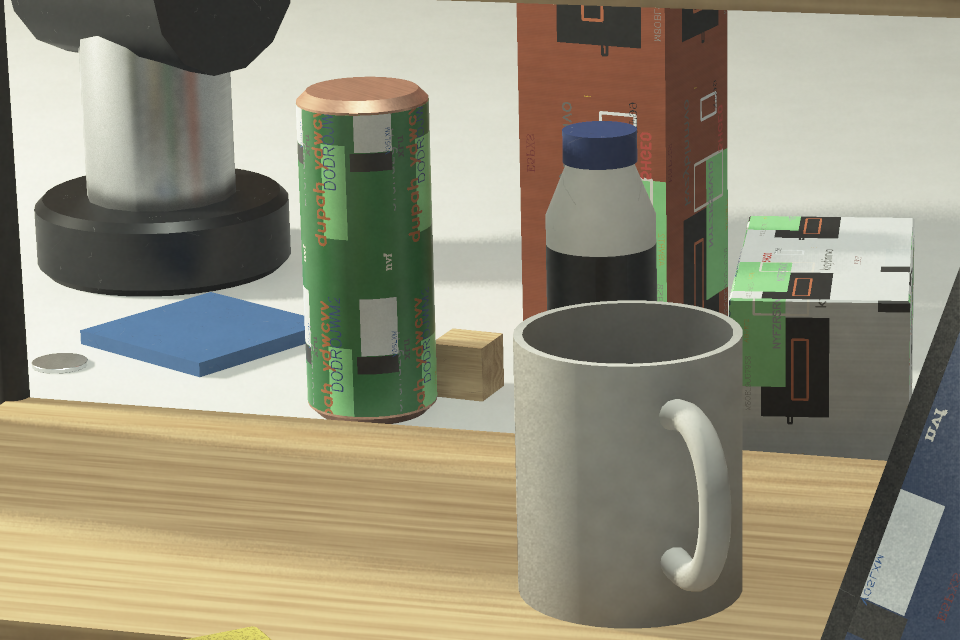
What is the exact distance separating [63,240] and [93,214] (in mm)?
18

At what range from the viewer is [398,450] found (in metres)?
1.217

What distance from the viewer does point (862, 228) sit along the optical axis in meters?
1.296

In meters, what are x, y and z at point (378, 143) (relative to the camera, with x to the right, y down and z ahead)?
(-0.040, -0.069, 1.265)

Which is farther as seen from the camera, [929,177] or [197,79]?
[929,177]

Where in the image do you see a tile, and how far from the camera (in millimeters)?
(200,334), 1408 millimeters

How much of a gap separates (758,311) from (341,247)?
17.7cm

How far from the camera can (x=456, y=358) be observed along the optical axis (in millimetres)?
1327

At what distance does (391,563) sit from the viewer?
1.102 m

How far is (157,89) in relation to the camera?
1485mm

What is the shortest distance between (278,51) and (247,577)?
0.964 m

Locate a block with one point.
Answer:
(469, 364)

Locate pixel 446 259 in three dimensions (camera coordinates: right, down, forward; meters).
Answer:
(-0.016, -0.029, 1.541)

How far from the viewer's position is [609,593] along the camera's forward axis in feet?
3.406

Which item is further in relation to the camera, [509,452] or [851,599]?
[509,452]

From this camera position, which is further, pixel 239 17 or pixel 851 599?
pixel 239 17

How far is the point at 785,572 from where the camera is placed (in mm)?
1085

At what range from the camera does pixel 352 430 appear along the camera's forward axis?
1.241 meters

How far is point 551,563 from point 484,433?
0.193 metres
